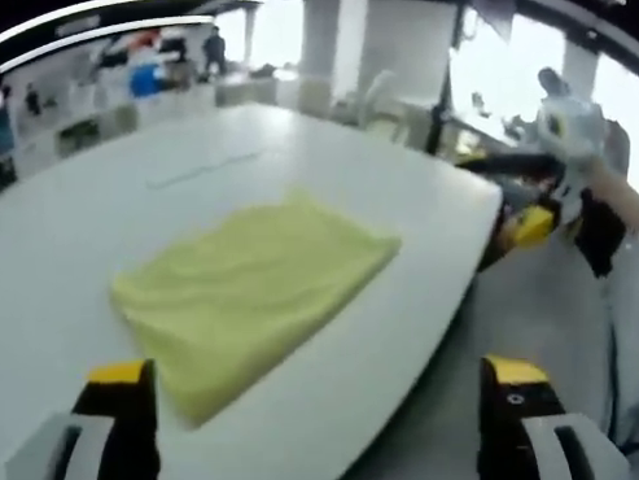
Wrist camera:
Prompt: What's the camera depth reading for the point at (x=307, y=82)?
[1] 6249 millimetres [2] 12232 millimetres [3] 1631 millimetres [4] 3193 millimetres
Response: 4

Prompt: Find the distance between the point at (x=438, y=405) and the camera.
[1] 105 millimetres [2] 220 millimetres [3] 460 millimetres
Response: 2

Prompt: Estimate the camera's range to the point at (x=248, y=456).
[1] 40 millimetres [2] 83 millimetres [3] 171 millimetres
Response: 3

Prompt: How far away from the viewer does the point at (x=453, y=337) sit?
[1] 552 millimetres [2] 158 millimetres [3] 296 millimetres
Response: 3

